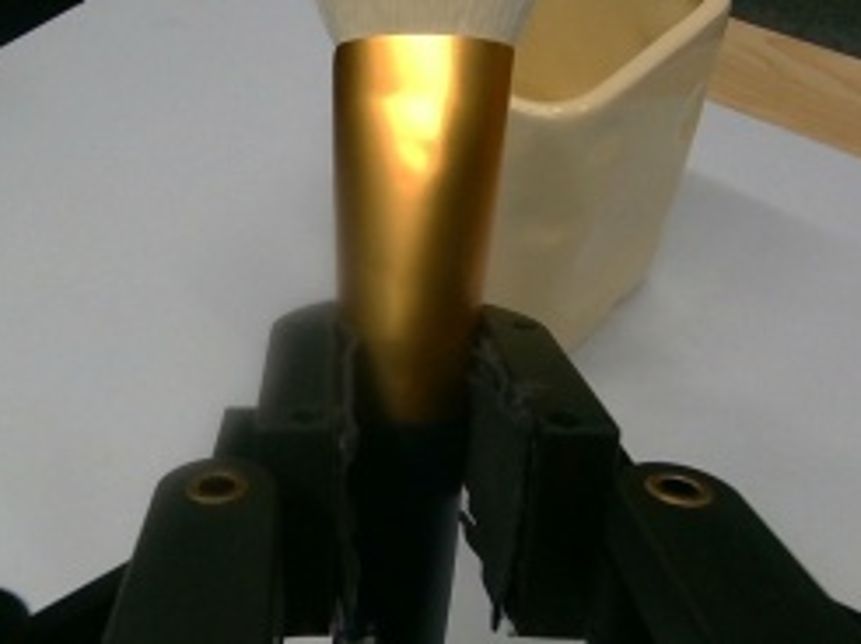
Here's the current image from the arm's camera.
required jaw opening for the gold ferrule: 0.018 metres
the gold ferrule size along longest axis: 0.044 metres
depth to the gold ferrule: 0.081 metres
